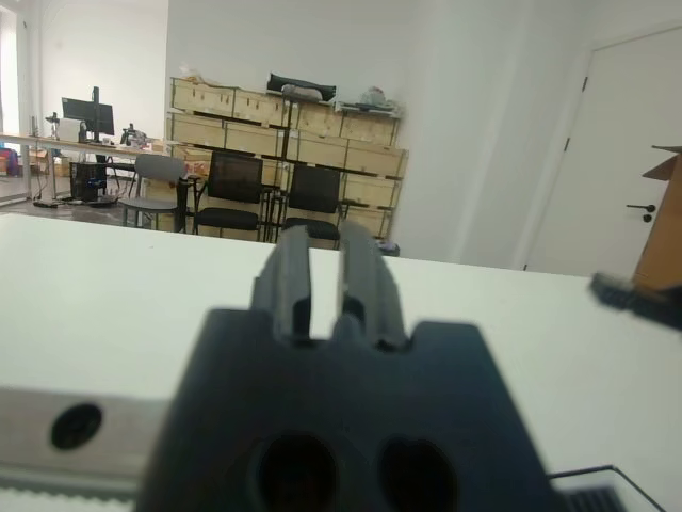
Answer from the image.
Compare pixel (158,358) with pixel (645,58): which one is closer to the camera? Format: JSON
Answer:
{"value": "pixel (158,358)"}
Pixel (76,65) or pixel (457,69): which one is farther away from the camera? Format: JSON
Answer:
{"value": "pixel (76,65)"}
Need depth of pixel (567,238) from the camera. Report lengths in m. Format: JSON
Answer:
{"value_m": 2.45}
